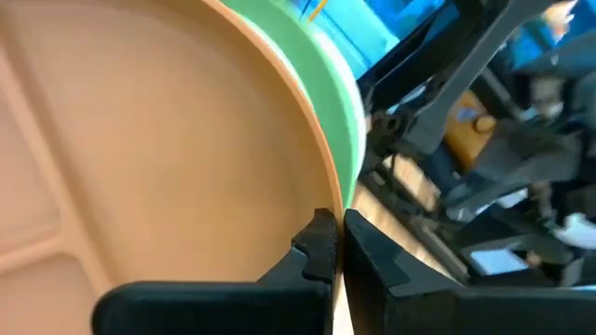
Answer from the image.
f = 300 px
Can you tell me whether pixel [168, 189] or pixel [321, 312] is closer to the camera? Pixel [321, 312]
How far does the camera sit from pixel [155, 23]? 10.5 cm
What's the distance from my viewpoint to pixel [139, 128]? 11.6 cm
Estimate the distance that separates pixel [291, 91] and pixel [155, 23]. 5.5 cm
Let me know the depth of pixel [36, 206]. 12.0 cm
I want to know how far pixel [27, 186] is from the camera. 11.8 cm
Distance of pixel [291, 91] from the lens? 9.9 cm
